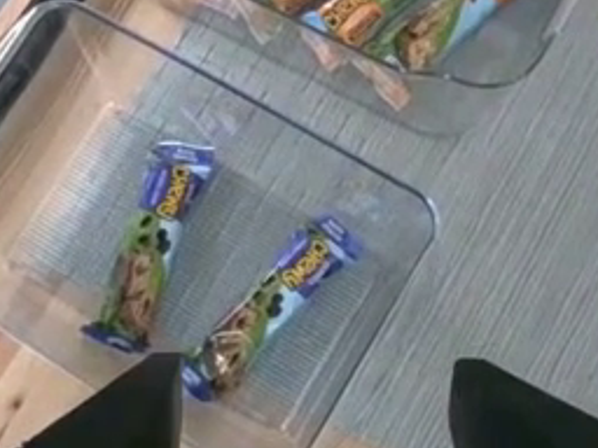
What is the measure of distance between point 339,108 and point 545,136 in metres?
0.13

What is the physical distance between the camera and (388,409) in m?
0.43

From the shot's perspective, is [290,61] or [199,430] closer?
[199,430]

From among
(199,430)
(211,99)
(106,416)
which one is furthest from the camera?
(211,99)

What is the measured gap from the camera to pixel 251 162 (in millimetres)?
470

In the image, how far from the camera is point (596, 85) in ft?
1.57

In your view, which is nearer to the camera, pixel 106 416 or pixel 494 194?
pixel 106 416

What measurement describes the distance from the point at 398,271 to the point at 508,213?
0.07 metres

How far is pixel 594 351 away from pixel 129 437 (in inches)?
16.30

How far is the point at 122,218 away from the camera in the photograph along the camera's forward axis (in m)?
0.46

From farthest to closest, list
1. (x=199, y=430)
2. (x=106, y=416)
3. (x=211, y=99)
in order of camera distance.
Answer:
(x=211, y=99), (x=199, y=430), (x=106, y=416)

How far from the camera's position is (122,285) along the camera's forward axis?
439mm

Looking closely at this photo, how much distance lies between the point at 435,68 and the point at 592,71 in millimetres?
96

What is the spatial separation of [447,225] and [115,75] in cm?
22.8

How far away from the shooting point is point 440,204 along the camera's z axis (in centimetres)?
46.2

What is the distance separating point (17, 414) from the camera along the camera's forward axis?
0.44 metres

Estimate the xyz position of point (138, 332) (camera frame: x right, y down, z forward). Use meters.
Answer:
(-0.095, 0.064, 0.438)

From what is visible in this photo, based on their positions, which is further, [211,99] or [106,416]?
[211,99]

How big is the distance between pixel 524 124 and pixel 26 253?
31.5 centimetres

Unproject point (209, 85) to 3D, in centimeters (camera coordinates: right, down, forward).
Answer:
(-5.8, -8.7, 48.1)

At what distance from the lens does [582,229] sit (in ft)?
1.50

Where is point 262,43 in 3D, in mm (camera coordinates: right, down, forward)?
(-24, -114, 485)

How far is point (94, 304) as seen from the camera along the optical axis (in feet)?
1.48
